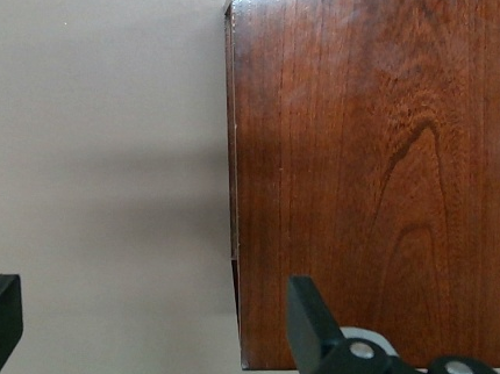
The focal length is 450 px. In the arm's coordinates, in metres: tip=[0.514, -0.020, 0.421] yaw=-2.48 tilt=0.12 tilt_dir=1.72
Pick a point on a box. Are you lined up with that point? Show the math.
Box: at (390, 163)
Spot straight below the gripper: (196, 104)
Gap right in the picture ~ 0.170 m
Gap up in the picture ~ -0.017 m
Picture right, in the arm's axes = (cos(yaw), sin(yaw)) = (cos(-2.48), sin(-2.48)) = (-0.789, -0.614)
Picture up, in the arm's axes = (-sin(yaw), cos(yaw)) = (0.614, -0.789)
Move = gap right * picture right + gap up * picture up = 0.170 * (-0.789, -0.614) + (-0.017) * (0.614, -0.789) = (-0.145, -0.091) m
Goal = tip + move = (0.514, -0.020) + (-0.145, -0.091) = (0.369, -0.111) m
Distance to move = sqrt((-0.145)**2 + (-0.091)**2) = 0.171 m
Lined up (within 0.02 m)? 0.171 >= 0.02, so no
